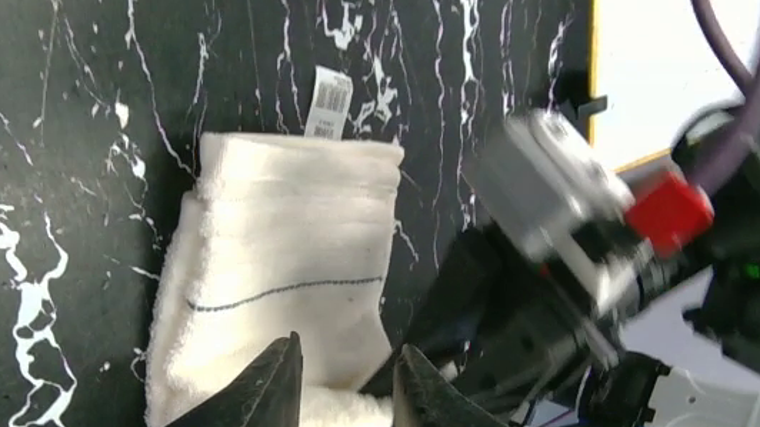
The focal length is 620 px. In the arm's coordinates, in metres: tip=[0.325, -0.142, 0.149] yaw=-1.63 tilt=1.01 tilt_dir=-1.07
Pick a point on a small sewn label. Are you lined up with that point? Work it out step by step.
Small sewn label: at (335, 87)
Where the gripper would land if it went straight down: (57, 235)
Error right in the picture ≈ 0.156 m
Error up in the picture ≈ 0.036 m
Picture right, in the arm's axes = (cos(yaw), sin(yaw)) = (cos(-1.63), sin(-1.63)) = (-0.059, -0.998)
Picture up, in the arm's axes = (-sin(yaw), cos(yaw)) = (0.998, -0.059)
Move = error right × picture right + error up × picture up = 0.156 × (-0.059, -0.998) + 0.036 × (0.998, -0.059) = (0.027, -0.158) m
New position = tip + move = (0.325, -0.142) + (0.027, -0.158) = (0.352, -0.300) m
Distance to move = √(0.027² + (-0.158)²) = 0.160 m
Lined up (within 0.02 m)? 0.160 ≥ 0.02, so no
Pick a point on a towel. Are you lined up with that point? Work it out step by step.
Towel: at (280, 247)
Where the gripper would land if it went straight down: (57, 235)
Error right in the picture ≈ 0.098 m
Error up in the picture ≈ -0.032 m
Picture right, in the arm's axes = (cos(yaw), sin(yaw)) = (cos(-1.63), sin(-1.63)) = (-0.059, -0.998)
Picture up, in the arm's axes = (-sin(yaw), cos(yaw)) = (0.998, -0.059)
Move = error right × picture right + error up × picture up = 0.098 × (-0.059, -0.998) + (-0.032) × (0.998, -0.059) = (-0.038, -0.096) m
New position = tip + move = (0.325, -0.142) + (-0.038, -0.096) = (0.287, -0.238) m
Distance to move = √((-0.038)² + (-0.096)²) = 0.103 m
Lined up (within 0.02 m)? 0.103 ≥ 0.02, so no
